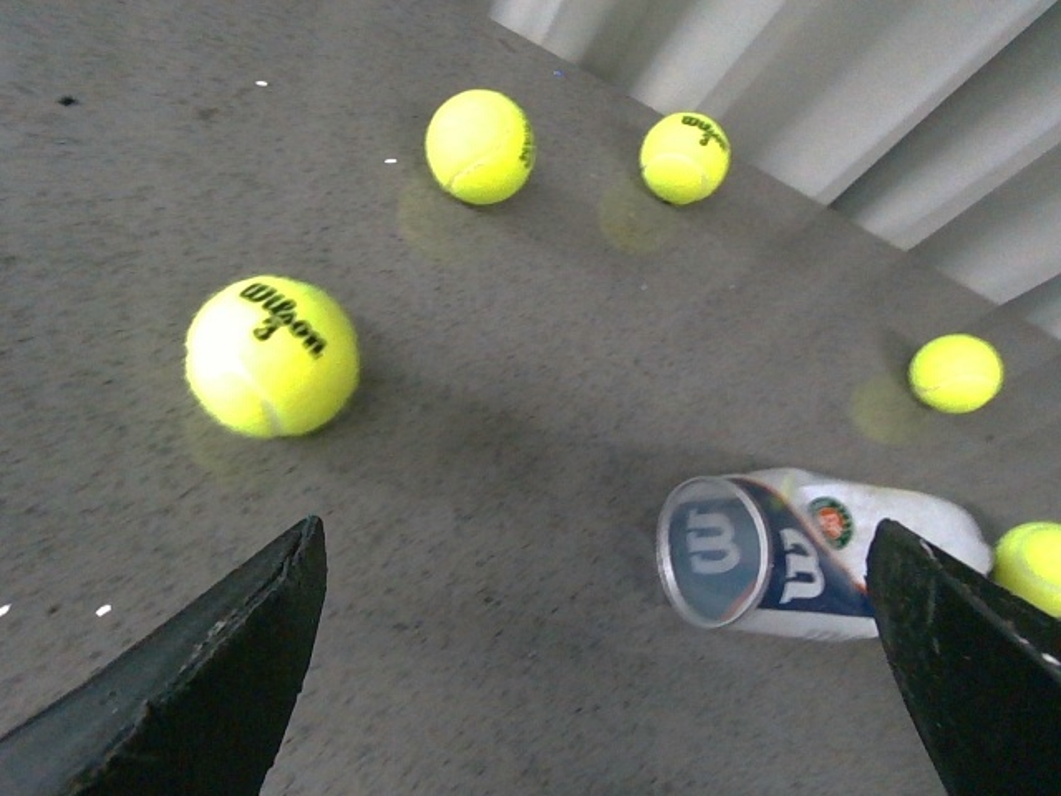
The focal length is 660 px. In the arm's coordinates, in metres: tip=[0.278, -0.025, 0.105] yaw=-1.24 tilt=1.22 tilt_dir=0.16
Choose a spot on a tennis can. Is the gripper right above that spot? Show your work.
Tennis can: pixel (813, 556)
Spot straight below the gripper: (315, 763)
Error right in the image ≈ 0.203 m
Error up in the image ≈ 0.094 m
Image right, in the arm's axes = (cos(yaw), sin(yaw)) = (cos(-1.24), sin(-1.24)) = (0.325, -0.946)
Image up, in the arm's axes = (-sin(yaw), cos(yaw)) = (0.946, 0.325)
Move = error right × image right + error up × image up = 0.203 × (0.325, -0.946) + 0.094 × (0.946, 0.325) = (0.155, -0.161) m
Target = tip + move = (0.278, -0.025) + (0.155, -0.161) = (0.433, -0.186) m
Length of the move = √(0.155² + (-0.161)²) = 0.223 m
Lined up (within 0.02 m)? 0.223 ≥ 0.02, so no
